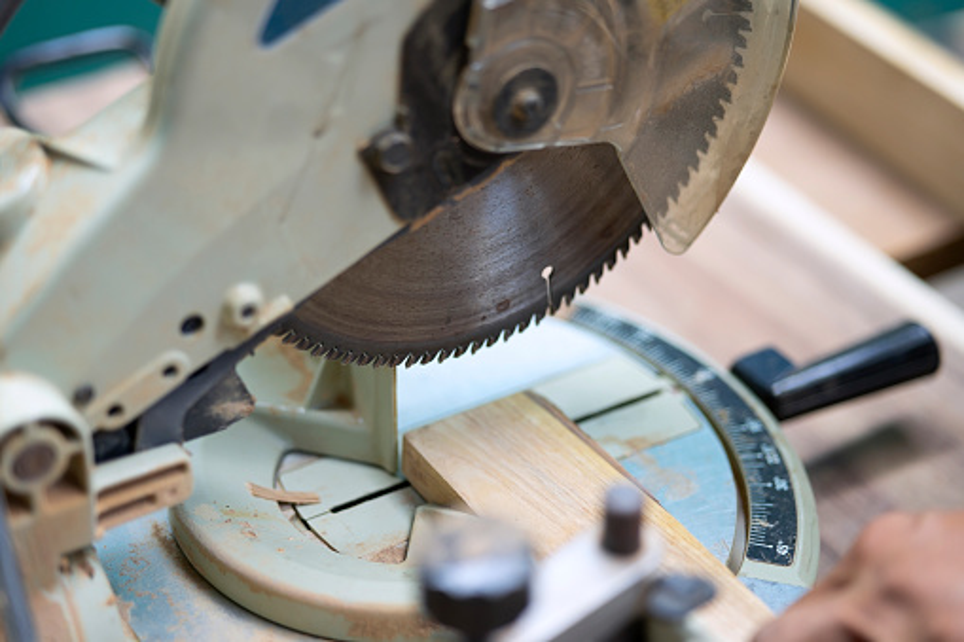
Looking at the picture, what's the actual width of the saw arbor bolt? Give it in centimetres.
approximately 3.3cm
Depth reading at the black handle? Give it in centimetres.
approximately 121.0cm
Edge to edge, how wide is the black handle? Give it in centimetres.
approximately 2.9cm
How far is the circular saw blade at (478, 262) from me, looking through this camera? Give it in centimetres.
approximately 95.5cm
